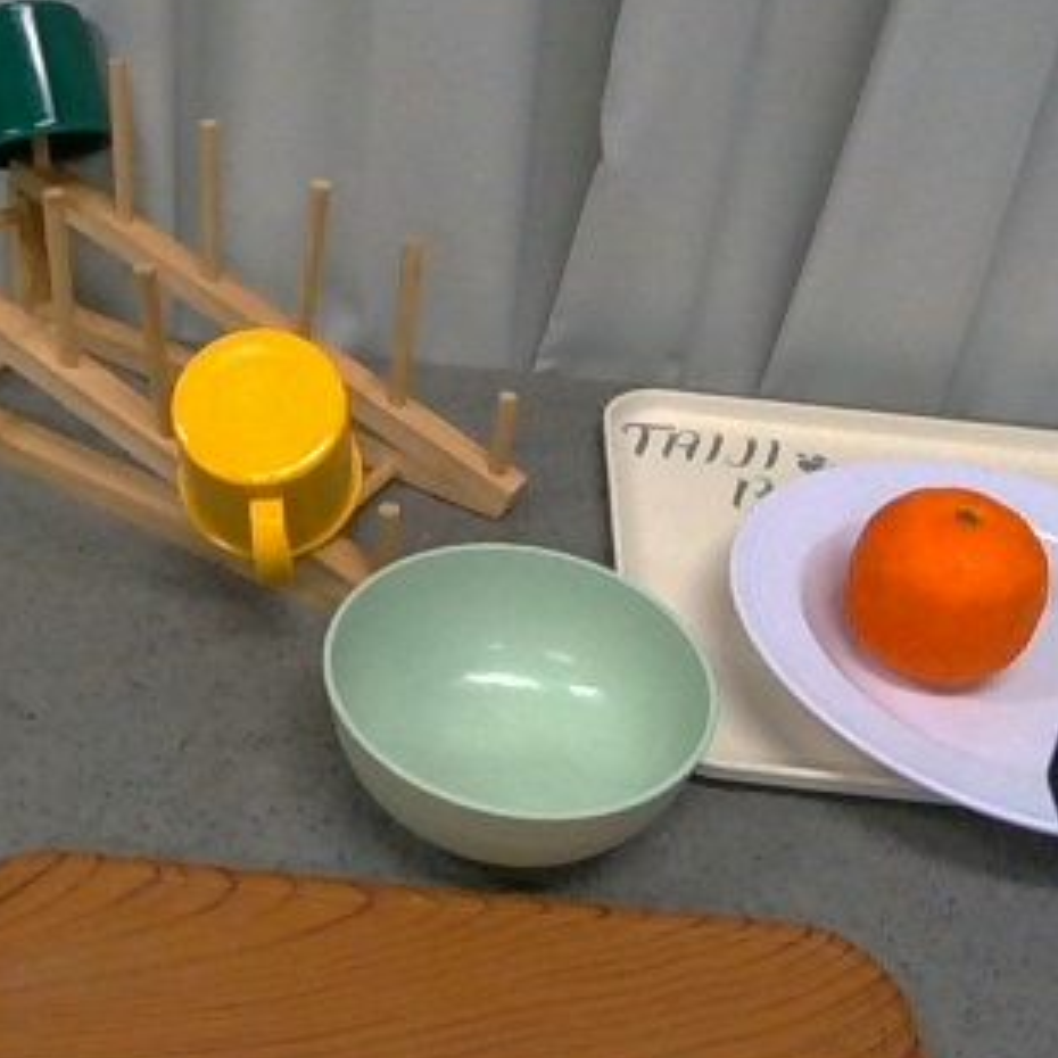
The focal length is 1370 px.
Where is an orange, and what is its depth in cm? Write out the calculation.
Position in the image: (947, 578)
Endpoints: (902, 673), (989, 499)
Apparent size = sqrt((989 - 902)**2 + (673 - 499)**2) = 195 px
True size ~ 7.6 cm
Distance from the camera = focal length * true size / apparent size = 1370 * 7.6 / 195 = 53.4 cm
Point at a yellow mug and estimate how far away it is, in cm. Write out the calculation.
Position in the image: (271, 476)
Endpoints: (241, 333), (290, 574)
Apparent size = sqrt((290 - 241)**2 + (574 - 333)**2) = 246 px
True size ~ 9.4 cm
Distance from the camera = focal length * true size / apparent size = 1370 * 9.4 / 246 = 52.3 cm
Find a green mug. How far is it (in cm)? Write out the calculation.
Position in the image: (29, 73)
Endpoints: (1, 6), (17, 155)
Apparent size = sqrt((17 - 1)**2 + (155 - 6)**2) = 150 px
True size ~ 7.3 cm
Distance from the camera = focal length * true size / apparent size = 1370 * 7.3 / 150 = 66.7 cm
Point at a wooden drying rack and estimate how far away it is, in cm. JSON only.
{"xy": [59, 356], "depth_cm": 60.9}
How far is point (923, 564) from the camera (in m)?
0.522
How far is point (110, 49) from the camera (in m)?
0.701
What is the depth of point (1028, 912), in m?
0.472
